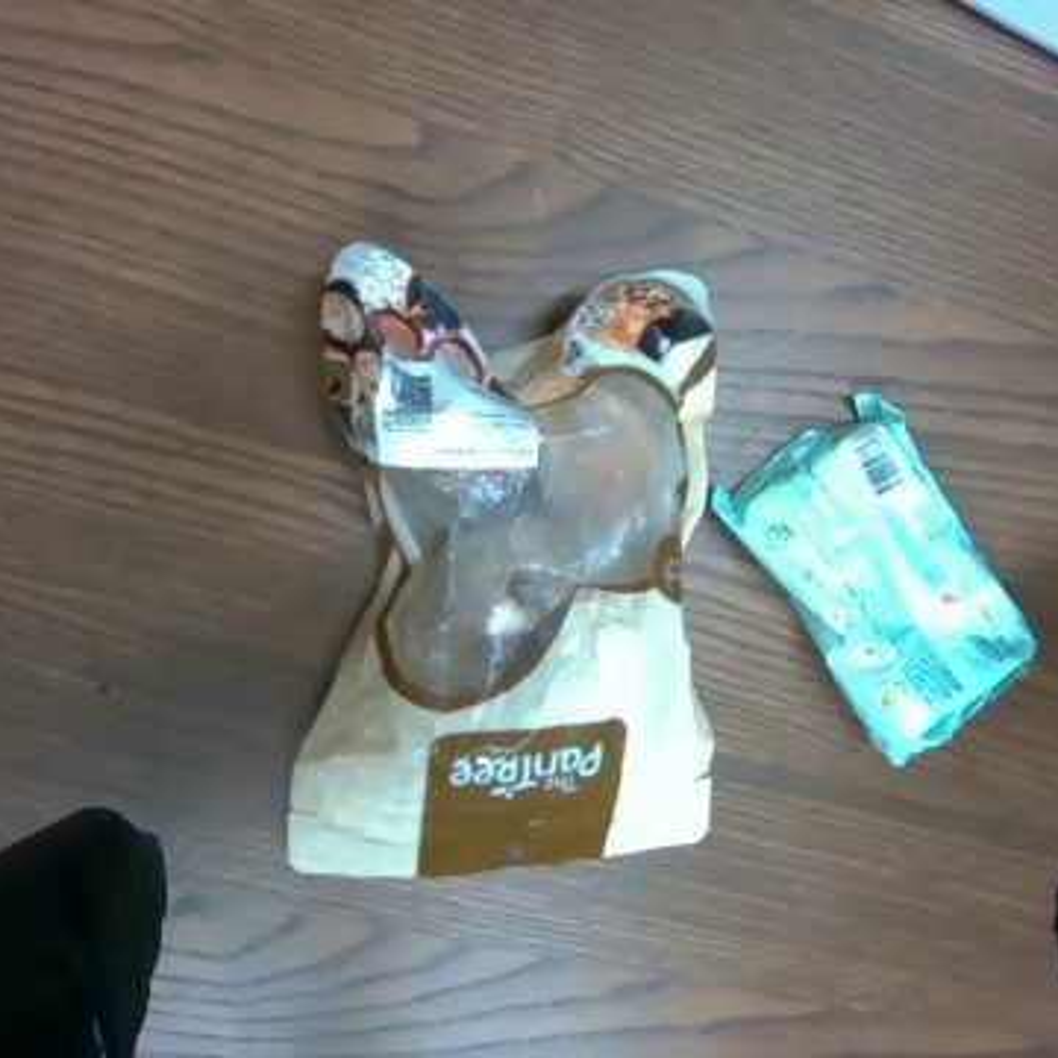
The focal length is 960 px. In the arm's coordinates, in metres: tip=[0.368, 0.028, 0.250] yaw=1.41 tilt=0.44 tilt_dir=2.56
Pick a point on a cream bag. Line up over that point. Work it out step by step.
Cream bag: at (512, 677)
Spot straight below the gripper: (471, 599)
Gap right in the picture: about 0.013 m
Gap up in the picture: about -0.026 m
Picture right, in the arm's axes = (cos(yaw), sin(yaw)) = (cos(1.41), sin(1.41)) = (0.160, 0.987)
Picture up, in the arm's axes = (-sin(yaw), cos(yaw)) = (-0.987, 0.160)
Move = gap right * picture right + gap up * picture up = 0.013 * (0.160, 0.987) + (-0.026) * (-0.987, 0.160) = (0.028, 0.009) m
Goal = tip + move = (0.368, 0.028) + (0.028, 0.009) = (0.396, 0.037) m
Length of the move = sqrt(0.028^2 + 0.009^2) = 0.029 m
Lined up already (within 0.02 m)? 0.029 >= 0.02, so no
